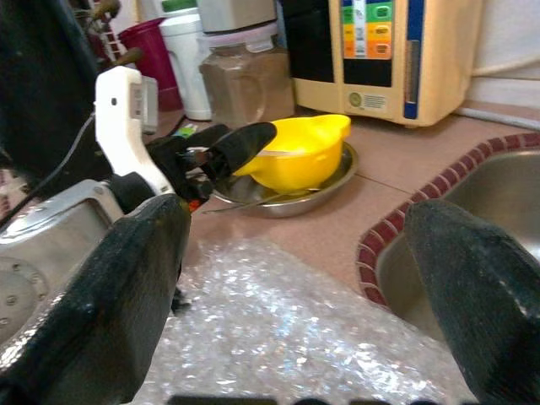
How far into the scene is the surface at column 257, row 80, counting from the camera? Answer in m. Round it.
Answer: Roughly 0.48 m.
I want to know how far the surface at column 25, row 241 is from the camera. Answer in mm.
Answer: It's 187 mm away.
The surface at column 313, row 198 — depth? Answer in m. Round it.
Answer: The depth is 0.32 m.
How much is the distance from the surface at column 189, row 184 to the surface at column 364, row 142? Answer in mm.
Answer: Somewhere around 269 mm.
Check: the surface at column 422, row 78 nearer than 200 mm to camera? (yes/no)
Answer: No.
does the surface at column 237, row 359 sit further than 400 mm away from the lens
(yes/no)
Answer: No.
